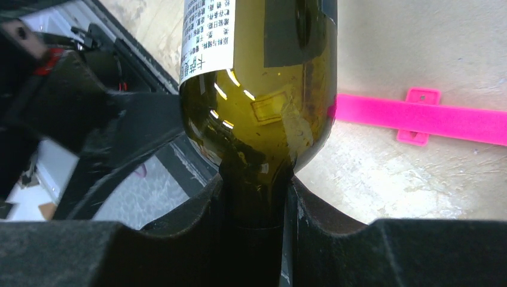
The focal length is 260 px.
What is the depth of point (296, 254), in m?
0.098
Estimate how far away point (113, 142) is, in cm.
16.3
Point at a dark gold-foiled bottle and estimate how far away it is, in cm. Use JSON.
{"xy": [257, 122], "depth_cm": 9.9}
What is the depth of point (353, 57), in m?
0.257
